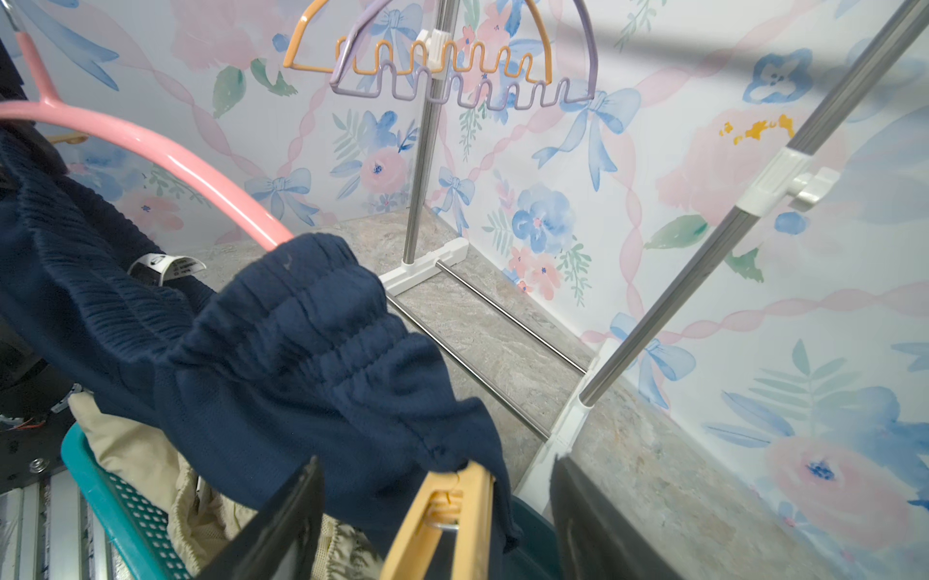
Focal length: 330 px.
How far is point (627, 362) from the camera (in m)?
0.429
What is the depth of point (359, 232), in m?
0.782
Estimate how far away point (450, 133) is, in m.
0.842
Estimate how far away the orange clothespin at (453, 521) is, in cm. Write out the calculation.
Physical span ≈ 2.6 cm
Endpoints: (405, 519), (491, 524)
Apparent span = sqrt((491 - 405)^2 + (524 - 519)^2) = 86 px
Depth = focal length * physical span / apparent span = 330 * 2.6 / 86 = 10.0 cm
